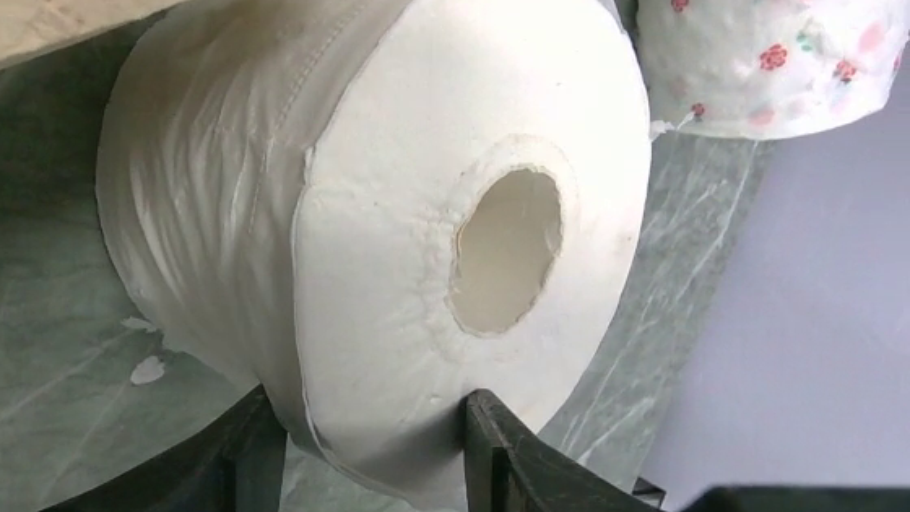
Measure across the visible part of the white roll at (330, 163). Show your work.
Real size ≈ 14.0 cm
Edges: (119, 73), (621, 288)
Size in pixels = √((621 − 119)² + (288 − 73)²) = 546 px
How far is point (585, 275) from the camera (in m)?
0.15
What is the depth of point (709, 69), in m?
0.26
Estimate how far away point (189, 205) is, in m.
0.13
